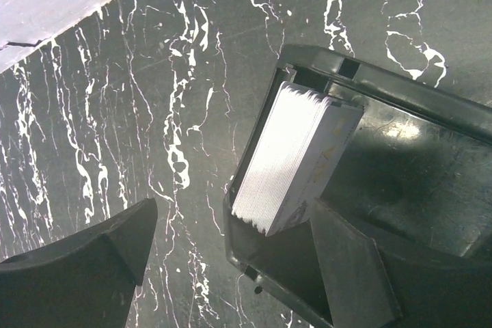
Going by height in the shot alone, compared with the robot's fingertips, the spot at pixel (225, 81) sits higher.
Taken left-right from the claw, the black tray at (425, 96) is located 7cm right.
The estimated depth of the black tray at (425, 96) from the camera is 11cm.
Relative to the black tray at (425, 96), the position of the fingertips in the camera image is lower.
